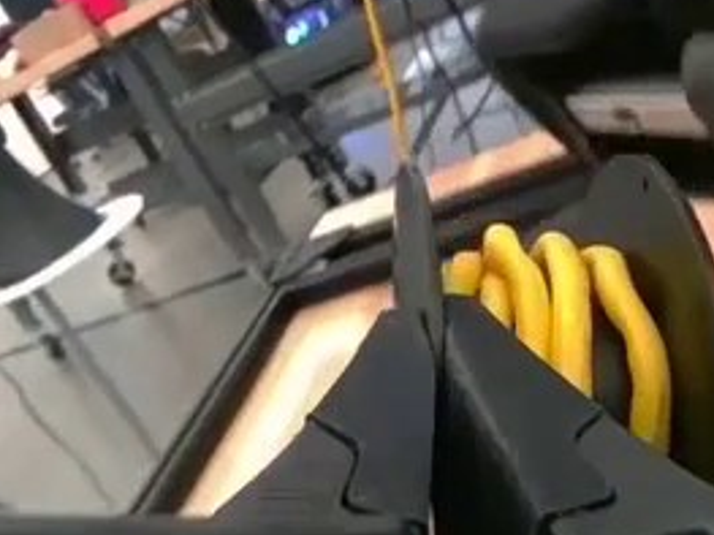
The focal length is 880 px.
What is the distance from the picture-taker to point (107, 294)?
12.190 feet

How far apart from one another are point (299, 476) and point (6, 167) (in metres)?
1.884

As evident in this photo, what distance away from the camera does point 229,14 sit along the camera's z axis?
2837mm

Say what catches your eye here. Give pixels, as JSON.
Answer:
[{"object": "single yellow strand", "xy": [568, 313]}]

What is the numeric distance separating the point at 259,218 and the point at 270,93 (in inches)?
17.83

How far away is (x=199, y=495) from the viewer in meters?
0.522

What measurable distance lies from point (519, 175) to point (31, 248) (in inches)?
55.16

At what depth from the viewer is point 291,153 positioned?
9.197 feet

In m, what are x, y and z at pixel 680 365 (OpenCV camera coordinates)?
(0.040, 0.012, 0.111)

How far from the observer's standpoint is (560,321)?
0.117m

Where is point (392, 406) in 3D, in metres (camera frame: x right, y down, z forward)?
(0.003, 0.012, 0.076)

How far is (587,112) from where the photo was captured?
183mm

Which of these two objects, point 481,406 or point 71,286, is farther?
point 71,286

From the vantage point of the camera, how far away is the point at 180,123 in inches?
100.38

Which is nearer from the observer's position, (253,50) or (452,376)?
(452,376)

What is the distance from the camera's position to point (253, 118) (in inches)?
108.20

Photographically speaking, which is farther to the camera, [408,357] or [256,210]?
[256,210]

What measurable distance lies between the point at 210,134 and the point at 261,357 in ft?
6.770
